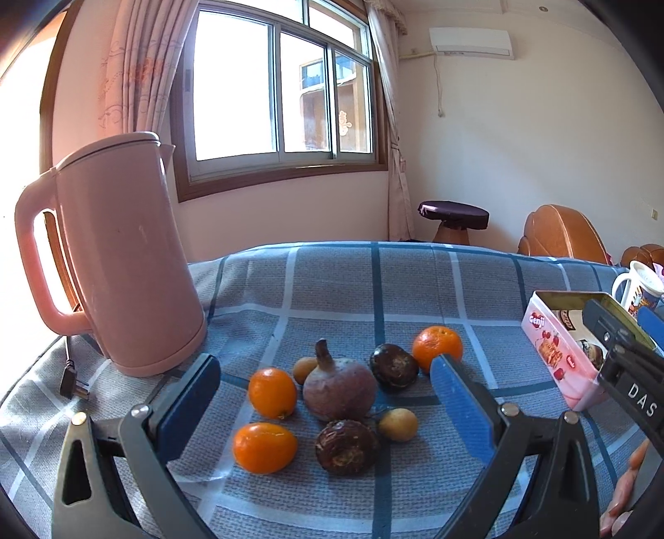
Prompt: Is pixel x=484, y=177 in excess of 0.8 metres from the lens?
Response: yes

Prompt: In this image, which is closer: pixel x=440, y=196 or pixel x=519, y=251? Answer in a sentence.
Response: Pretty sure it's pixel x=519, y=251.

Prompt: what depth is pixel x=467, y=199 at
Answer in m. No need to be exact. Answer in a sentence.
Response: It's about 2.1 metres away.

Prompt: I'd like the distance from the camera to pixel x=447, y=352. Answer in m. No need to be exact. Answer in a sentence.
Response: The camera is 0.2 metres from pixel x=447, y=352.

